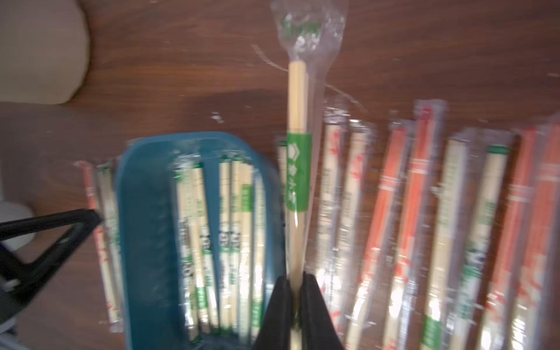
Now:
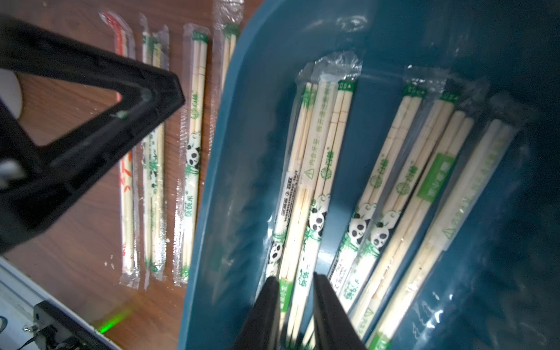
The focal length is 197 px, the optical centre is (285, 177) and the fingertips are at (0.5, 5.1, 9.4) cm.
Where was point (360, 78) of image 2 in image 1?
[203, 160]
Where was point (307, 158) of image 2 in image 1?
[187, 208]
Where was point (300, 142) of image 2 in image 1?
[182, 201]
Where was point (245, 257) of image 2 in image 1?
[168, 277]
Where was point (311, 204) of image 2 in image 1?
[198, 233]
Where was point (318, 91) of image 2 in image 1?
[183, 172]
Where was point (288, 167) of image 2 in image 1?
[179, 216]
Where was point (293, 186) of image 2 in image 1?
[186, 226]
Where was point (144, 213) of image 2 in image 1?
[116, 273]
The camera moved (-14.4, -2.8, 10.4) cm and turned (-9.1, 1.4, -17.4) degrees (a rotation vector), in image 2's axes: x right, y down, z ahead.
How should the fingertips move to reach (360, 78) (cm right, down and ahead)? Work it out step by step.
Match in image 1: (203, 160)
Lens distortion: small
Corrected for the turn = (203, 160) rotated by (9.1, -1.4, 17.4) degrees = (208, 102)
Shift in x = 208 - 360 = -152 px
Pixels from centre = 208 - 285 = -77 px
Depth = (focal length · move right - pixels from centre · move ahead) / shift = (197 · (-14.4) - (-77) · 10.4) / (-152) = (-2836.8 - (-800.8)) / (-152) = -2036 / (-152) = 13.4 cm
Right of the camera ≈ 5.1 cm
Down from the camera ≈ -6.3 cm
Offset = (right, down, depth) - fingertips = (5.1, -6.3, 13.4) - (0.5, 5.1, 9.4) = (4.6, -11.4, 4.0) cm
Would the fingertips close on that exact spot? no
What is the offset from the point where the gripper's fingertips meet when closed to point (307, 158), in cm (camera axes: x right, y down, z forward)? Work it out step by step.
Match in image 1: (187, 208)
Lens distortion: small
Corrected for the turn = (187, 208) rotated by (9.1, -1.4, 17.4) degrees = (181, 145)
Shift in x = 181 - 307 = -126 px
Pixels from centre = 181 - 285 = -104 px
Depth = (focal length · move right - pixels from centre · move ahead) / shift = (197 · (-14.4) - (-104) · 10.4) / (-126) = (-2836.8 - (-1081.6)) / (-126) = -1755.2 / (-126) = 13.9 cm
Right of the camera = (x - centre x) · depth / focal length = (307 - 285) · 13.9 / 197 = 1.6 cm
Down from the camera = (y - centre y) · depth / focal length = (158 - 177) · 13.9 / 197 = -1.3 cm
Offset = (right, down, depth) - fingertips = (1.6, -1.3, 13.9) - (0.5, 5.1, 9.4) = (1.1, -6.4, 4.5) cm
Would the fingertips close on that exact spot? no
